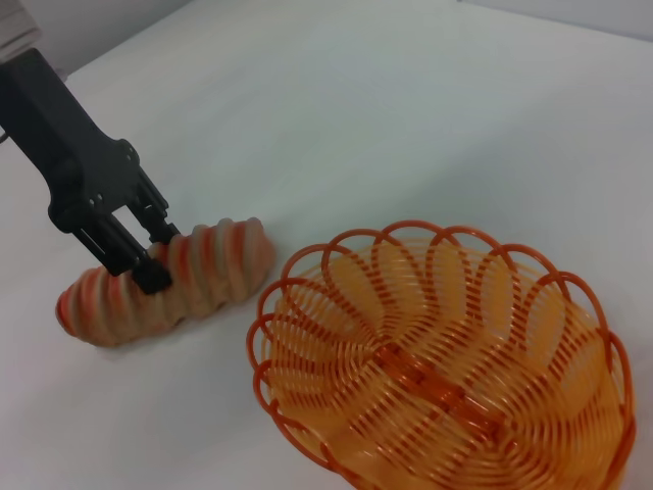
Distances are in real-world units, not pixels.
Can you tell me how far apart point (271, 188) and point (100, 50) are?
48.2cm

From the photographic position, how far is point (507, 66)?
517 millimetres

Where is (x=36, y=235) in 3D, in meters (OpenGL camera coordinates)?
(-0.275, 0.010, -0.577)

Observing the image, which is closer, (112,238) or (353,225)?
(112,238)

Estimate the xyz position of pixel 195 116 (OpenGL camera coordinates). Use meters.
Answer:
(-0.143, 0.134, -0.642)

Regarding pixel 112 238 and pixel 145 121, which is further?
pixel 145 121

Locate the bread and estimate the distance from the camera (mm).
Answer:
(213, 265), 402 mm

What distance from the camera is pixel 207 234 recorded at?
0.41 meters

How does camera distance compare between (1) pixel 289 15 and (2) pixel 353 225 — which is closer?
(2) pixel 353 225

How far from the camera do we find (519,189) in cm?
41.1

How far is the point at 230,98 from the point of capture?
647 mm

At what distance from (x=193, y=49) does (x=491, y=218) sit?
519 millimetres

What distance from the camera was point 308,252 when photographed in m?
0.43

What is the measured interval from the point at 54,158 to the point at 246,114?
30.4cm

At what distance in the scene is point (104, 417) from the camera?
1.280ft

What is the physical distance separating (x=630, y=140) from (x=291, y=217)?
24.0 centimetres

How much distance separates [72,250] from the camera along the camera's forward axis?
1.766 feet

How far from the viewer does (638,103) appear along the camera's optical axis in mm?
432
